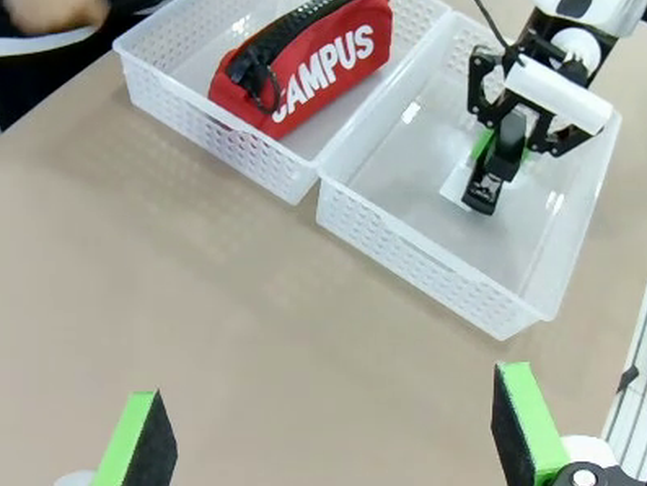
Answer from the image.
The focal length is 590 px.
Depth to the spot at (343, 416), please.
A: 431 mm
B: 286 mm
A
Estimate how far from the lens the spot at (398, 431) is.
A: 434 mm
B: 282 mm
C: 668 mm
A
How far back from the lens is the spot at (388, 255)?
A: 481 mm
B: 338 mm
A
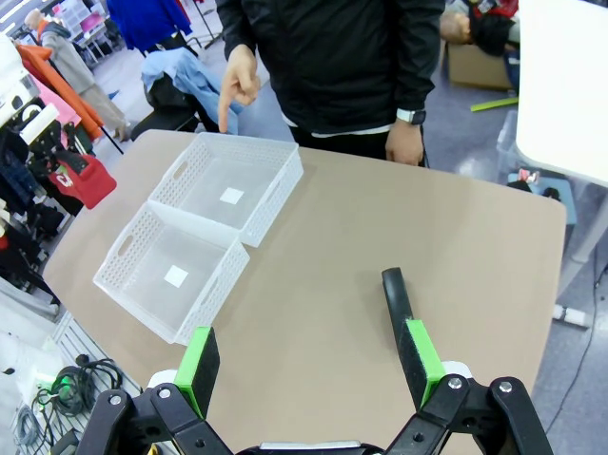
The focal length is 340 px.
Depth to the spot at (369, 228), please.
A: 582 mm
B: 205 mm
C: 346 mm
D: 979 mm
A
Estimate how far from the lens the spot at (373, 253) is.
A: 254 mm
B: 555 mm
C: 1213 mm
B
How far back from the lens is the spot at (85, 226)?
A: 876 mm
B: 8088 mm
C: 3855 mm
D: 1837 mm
A
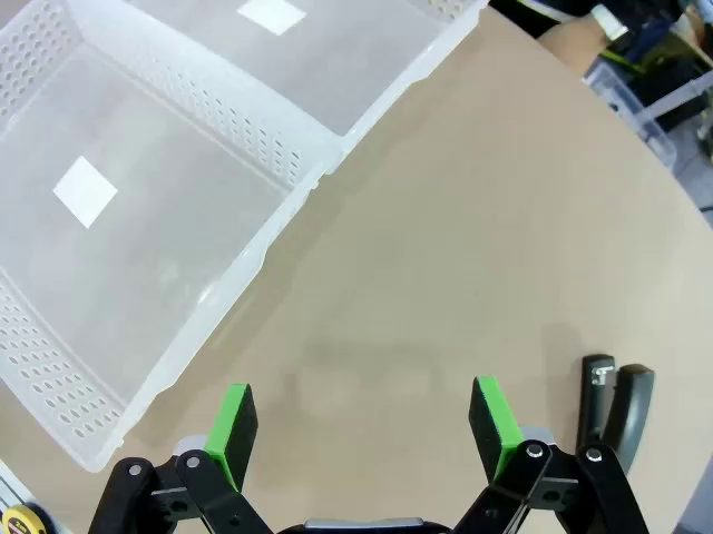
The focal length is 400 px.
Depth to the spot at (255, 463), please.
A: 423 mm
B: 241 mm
B
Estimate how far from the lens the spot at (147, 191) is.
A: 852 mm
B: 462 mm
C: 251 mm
C
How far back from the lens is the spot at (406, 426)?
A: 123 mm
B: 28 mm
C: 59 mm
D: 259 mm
D
